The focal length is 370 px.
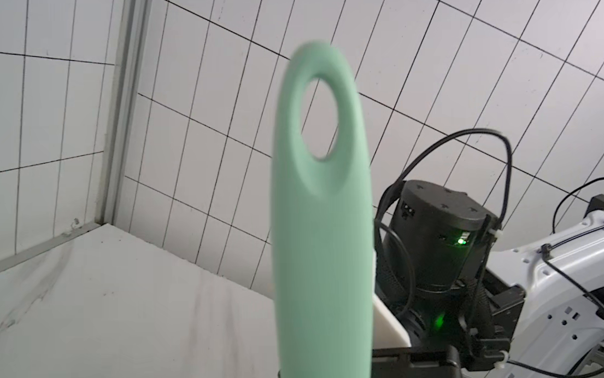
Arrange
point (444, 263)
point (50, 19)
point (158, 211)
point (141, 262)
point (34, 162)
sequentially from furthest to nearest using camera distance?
point (158, 211) → point (141, 262) → point (34, 162) → point (50, 19) → point (444, 263)

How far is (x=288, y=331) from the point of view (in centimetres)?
6.0

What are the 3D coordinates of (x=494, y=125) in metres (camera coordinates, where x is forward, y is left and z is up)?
(0.635, -0.334, 0.099)

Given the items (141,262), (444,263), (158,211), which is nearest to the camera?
(444,263)

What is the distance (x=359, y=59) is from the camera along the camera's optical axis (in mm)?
663

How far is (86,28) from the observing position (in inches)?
25.36

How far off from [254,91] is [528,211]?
1.782ft

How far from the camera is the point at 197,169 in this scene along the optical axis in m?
0.77

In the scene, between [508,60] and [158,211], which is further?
[158,211]

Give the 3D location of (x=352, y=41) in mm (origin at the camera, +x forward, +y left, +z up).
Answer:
(660, -89, 227)

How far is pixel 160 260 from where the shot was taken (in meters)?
0.74

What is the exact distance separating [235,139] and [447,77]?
1.296ft

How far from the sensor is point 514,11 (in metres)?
0.60

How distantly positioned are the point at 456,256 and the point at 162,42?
67.7cm

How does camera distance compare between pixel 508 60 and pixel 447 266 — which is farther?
pixel 508 60

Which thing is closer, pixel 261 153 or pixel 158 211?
pixel 261 153

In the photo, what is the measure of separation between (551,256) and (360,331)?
1.122ft

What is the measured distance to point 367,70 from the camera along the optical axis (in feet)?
2.18

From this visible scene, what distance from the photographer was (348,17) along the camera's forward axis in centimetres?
65.4

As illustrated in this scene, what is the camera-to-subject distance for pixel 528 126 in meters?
0.62

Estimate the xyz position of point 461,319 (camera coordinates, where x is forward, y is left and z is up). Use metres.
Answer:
(0.248, -0.115, -0.088)

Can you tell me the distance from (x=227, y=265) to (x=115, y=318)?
10.60 inches

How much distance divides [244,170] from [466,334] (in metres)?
0.57
